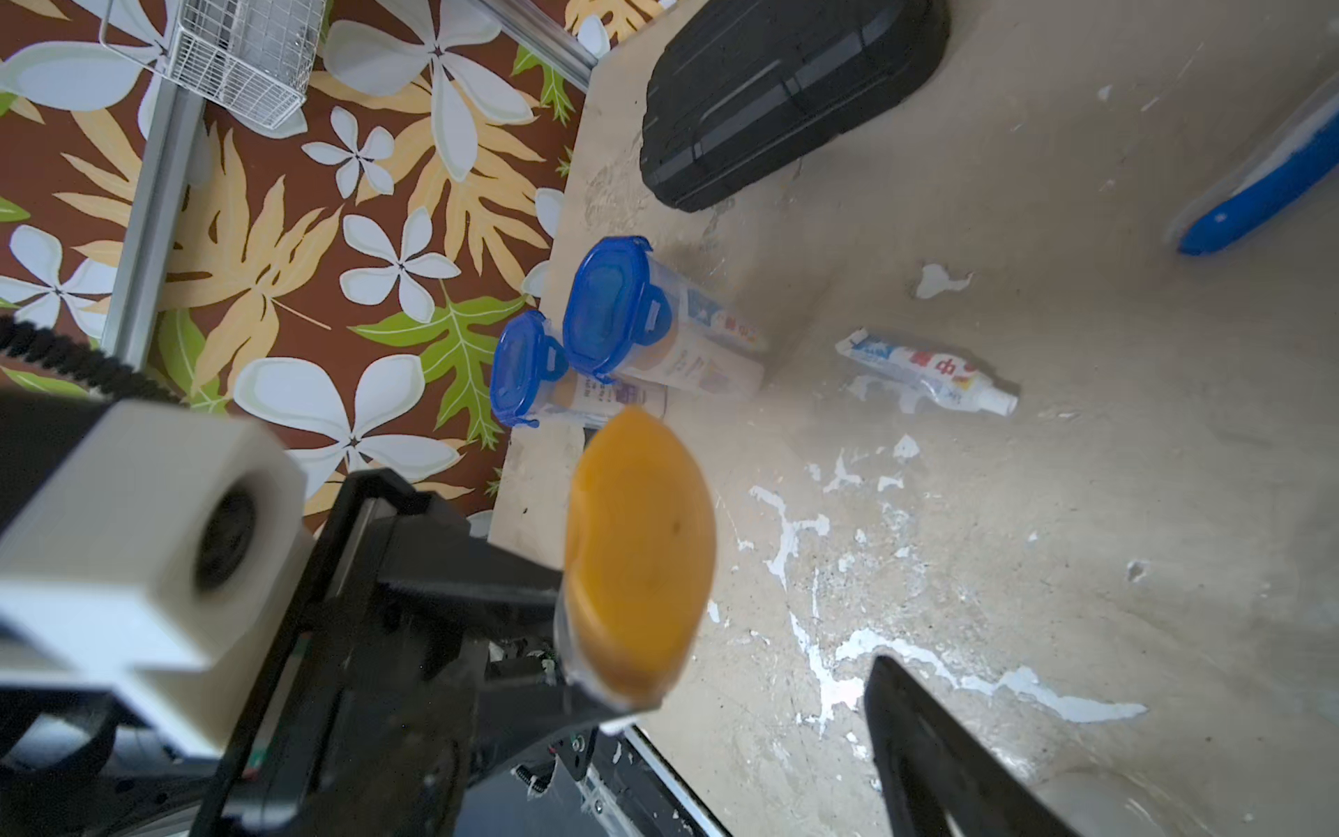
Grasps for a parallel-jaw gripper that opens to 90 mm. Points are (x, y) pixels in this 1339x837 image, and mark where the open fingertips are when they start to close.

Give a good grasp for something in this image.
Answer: [[905, 402], [946, 333]]

